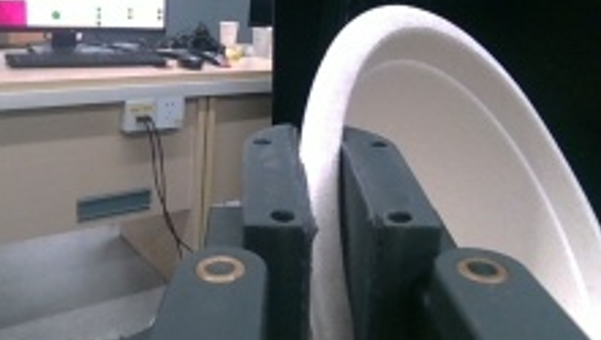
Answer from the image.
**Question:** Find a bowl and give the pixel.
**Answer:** (x=477, y=186)

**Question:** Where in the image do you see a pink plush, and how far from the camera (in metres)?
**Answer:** Not in frame

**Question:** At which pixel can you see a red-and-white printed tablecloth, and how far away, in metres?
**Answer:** Red-and-white printed tablecloth not found

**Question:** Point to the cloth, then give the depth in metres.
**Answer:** No cloth in this image

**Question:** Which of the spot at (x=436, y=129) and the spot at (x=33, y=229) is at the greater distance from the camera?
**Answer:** The spot at (x=33, y=229)

